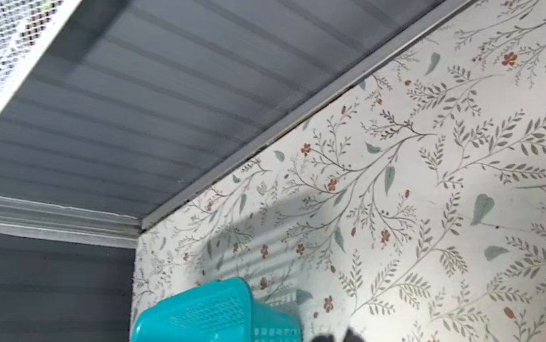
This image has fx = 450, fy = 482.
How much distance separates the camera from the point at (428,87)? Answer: 0.49 meters
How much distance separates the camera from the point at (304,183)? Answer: 0.63 meters
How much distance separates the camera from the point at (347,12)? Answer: 0.53 meters
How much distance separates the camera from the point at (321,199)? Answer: 0.59 meters
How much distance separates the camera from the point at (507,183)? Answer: 0.40 meters
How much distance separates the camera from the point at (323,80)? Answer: 0.65 meters
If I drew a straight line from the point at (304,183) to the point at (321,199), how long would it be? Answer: 0.04 meters
